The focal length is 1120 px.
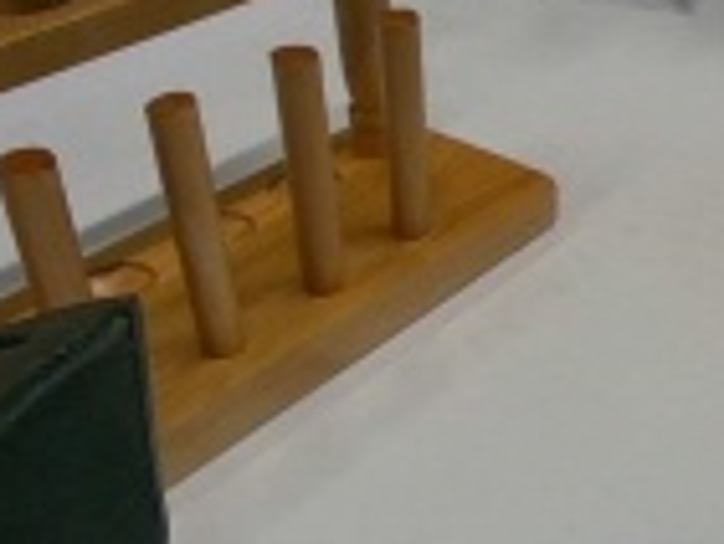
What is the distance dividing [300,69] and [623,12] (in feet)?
0.78

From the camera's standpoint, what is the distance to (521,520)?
21.9 cm

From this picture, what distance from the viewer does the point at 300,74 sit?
235 mm

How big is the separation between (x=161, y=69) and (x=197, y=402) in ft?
0.68

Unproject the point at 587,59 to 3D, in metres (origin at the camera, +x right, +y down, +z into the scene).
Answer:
(0.082, -0.078, 0.400)

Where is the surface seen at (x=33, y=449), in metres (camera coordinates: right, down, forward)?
(-0.020, 0.011, 0.077)

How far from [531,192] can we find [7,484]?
0.772 ft

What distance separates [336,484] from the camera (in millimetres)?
235

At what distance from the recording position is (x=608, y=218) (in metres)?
0.31

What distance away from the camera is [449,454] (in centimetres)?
23.8

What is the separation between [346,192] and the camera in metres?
0.30

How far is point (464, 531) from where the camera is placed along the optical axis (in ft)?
0.72

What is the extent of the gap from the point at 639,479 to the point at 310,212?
92mm

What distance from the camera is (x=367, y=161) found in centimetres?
31.7

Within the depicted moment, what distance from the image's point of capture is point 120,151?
1.209 ft

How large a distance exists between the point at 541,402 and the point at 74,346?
17.8 centimetres

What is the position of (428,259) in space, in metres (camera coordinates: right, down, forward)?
(0.017, -0.003, 0.275)
